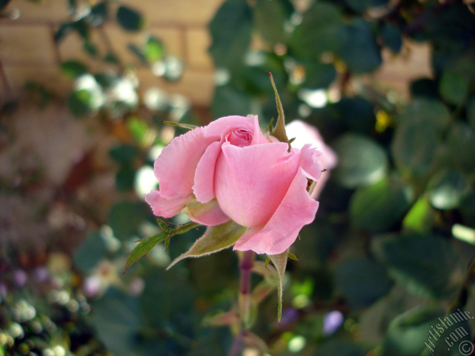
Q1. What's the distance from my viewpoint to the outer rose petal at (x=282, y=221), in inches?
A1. 5.8 in

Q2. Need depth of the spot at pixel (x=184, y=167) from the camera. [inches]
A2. 6.1 in

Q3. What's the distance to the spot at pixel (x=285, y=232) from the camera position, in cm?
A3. 14.4 cm

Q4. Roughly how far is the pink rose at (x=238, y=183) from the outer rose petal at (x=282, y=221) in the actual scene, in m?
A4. 0.021 m

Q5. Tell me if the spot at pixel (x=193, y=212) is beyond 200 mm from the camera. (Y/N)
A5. N

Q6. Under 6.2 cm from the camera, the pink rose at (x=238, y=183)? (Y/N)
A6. N

